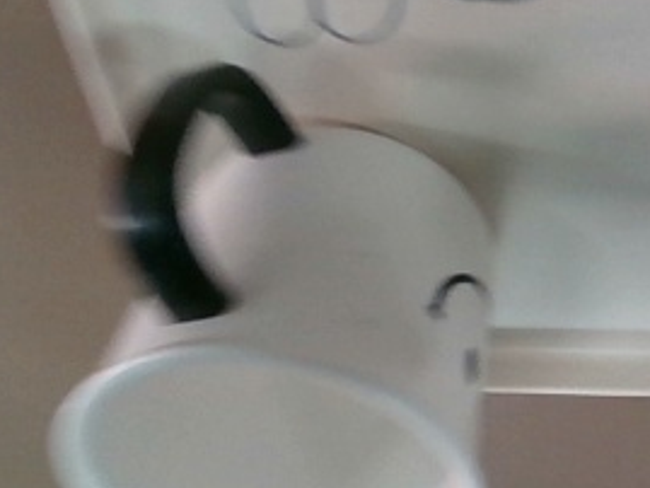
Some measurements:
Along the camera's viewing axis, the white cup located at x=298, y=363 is 0.193 meters out.
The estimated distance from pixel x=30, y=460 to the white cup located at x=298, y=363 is 0.240 meters.
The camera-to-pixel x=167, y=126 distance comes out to 0.196 meters.
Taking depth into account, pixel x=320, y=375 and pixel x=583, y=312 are 0.119 meters apart.
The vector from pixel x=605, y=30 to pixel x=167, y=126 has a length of 0.104 meters.
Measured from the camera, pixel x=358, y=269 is 0.216 meters away.
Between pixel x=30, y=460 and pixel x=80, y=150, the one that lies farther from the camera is pixel x=30, y=460.
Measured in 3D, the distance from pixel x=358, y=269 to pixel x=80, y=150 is 0.106 meters.
